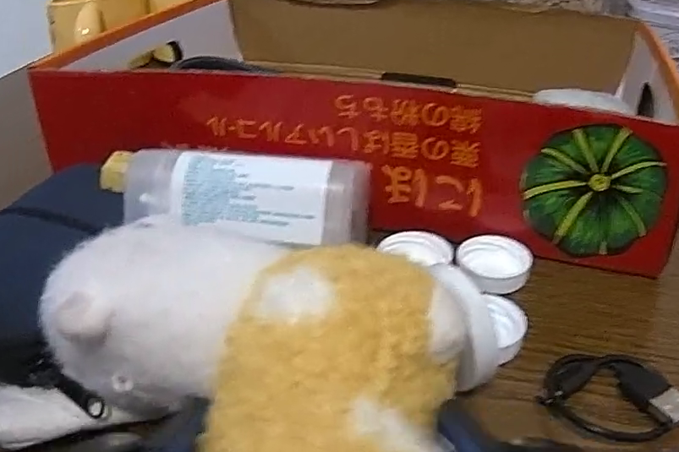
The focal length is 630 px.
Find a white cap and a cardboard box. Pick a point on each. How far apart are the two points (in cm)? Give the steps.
White cap: pixel (495, 262), depth: about 24.2 cm
Cardboard box: pixel (613, 198), depth: about 23.1 cm
Difference in the image plane: about 5.4 cm
Depth difference = 24.2 - 23.1 = 1.1 cm
Total distance = sqrt(difference in the image plane^2 + depth difference^2) = sqrt(5.4^2 + 1.1^2) = 5.5 cm
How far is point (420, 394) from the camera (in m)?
0.123
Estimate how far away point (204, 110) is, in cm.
27.6
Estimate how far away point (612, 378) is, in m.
0.198
